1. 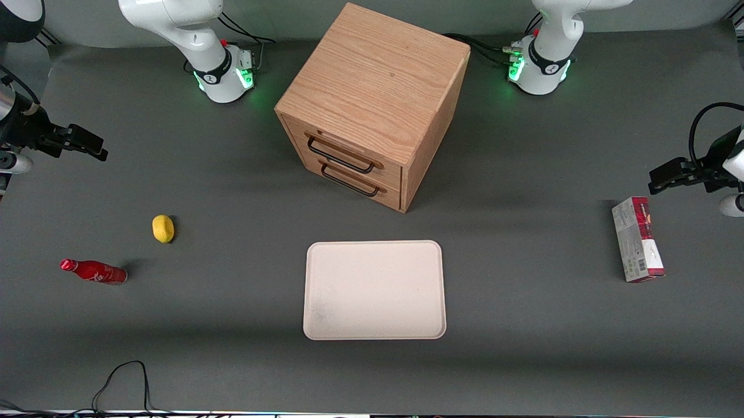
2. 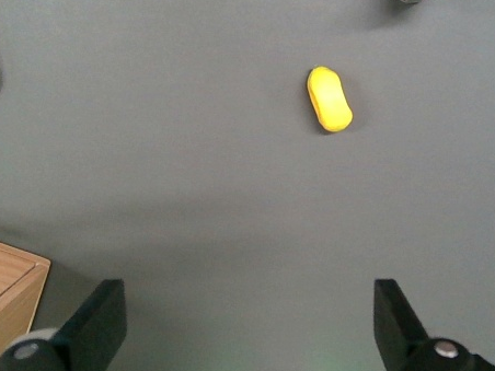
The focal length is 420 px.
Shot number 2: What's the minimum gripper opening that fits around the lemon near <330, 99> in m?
0.042

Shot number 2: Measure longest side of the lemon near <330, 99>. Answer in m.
0.088

